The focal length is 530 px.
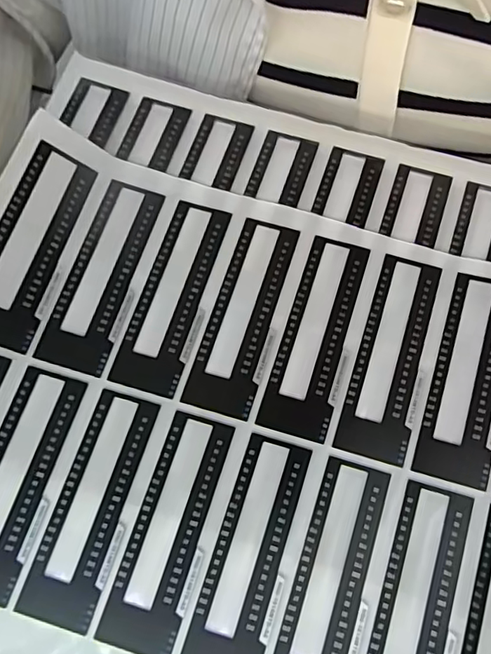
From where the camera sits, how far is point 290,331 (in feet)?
0.739

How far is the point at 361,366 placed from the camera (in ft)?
0.711

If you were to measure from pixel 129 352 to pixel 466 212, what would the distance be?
0.530 feet

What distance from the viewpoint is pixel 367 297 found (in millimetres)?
225

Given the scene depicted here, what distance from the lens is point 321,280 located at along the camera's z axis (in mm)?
230

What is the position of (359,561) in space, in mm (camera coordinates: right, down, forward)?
(45, 89, 195)

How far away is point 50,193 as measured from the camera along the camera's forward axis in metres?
0.244

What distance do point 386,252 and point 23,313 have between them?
15.6 cm

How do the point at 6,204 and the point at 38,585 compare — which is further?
the point at 6,204

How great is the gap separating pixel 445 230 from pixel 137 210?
14.0cm

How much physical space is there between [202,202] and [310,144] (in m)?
0.058

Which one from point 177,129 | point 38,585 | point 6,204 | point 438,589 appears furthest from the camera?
point 177,129

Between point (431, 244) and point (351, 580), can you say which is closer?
point (351, 580)

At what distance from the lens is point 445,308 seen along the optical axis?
21.8 centimetres

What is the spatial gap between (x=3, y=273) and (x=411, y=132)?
0.685ft

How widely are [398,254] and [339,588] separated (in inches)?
5.48

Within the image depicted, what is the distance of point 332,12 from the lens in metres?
0.247

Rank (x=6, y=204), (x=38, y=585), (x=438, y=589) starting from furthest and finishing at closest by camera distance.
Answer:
(x=6, y=204) → (x=38, y=585) → (x=438, y=589)

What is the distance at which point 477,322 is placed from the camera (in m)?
0.213

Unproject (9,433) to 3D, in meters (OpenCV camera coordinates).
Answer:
(-0.092, 0.043, 0.228)

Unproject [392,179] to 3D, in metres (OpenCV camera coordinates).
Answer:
(0.070, -0.068, 0.240)

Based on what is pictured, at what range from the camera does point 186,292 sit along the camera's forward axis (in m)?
0.237

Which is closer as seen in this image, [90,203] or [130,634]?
[130,634]
